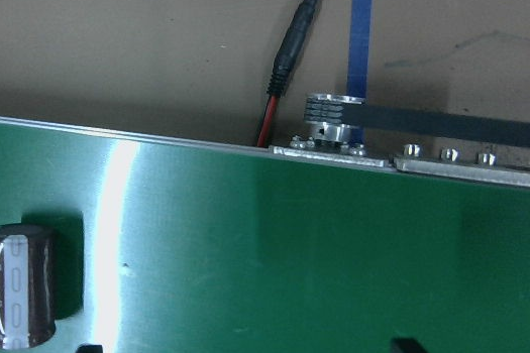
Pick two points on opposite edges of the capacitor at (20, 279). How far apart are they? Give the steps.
Physical size ≈ 5.8 cm
Endpoints: (19, 224), (23, 348)
Size in the image = √((23 - 19)² + (348 - 224)²) = 124 px
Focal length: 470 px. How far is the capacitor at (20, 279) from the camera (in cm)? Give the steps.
Distance from the camera = focal length × physical size / size in the image = 470 × 5.8 / 124 = 22.0 cm
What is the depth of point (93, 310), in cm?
22.6
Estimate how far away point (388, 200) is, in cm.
18.9
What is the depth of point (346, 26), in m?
0.247
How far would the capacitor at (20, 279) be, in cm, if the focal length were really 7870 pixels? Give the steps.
Distance from the camera = focal length × physical size / size in the image = 7870 × 5.8 / 124 = 368.1 cm
